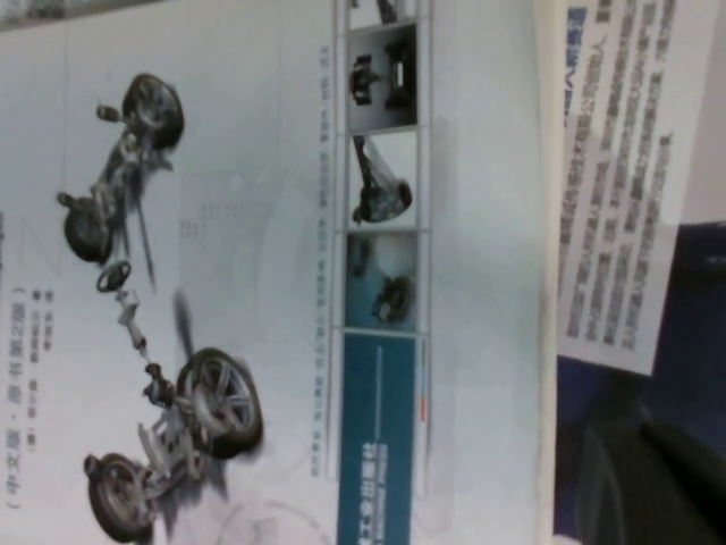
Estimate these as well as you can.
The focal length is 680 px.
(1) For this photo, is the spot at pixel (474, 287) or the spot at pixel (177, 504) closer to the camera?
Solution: The spot at pixel (474, 287)
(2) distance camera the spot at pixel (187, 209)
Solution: Approximately 0.206 metres
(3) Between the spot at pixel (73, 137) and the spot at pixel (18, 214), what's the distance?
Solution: Approximately 0.036 metres
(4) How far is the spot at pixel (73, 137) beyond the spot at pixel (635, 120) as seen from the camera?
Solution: Approximately 0.067 metres
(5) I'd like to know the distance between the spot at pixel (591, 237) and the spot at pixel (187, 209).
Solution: Approximately 0.116 metres
